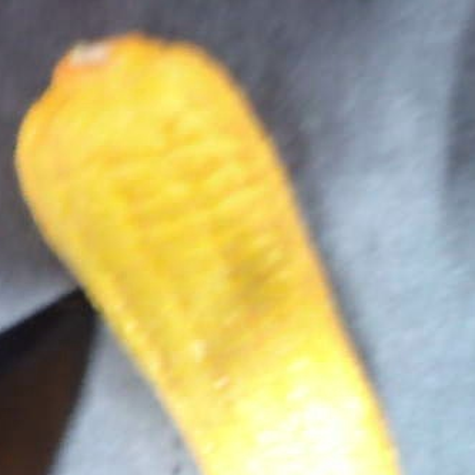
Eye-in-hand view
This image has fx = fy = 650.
Question: From the wrist camera view, how far is the corn from the fingertips in inches? Number only.
Answer: 1.2

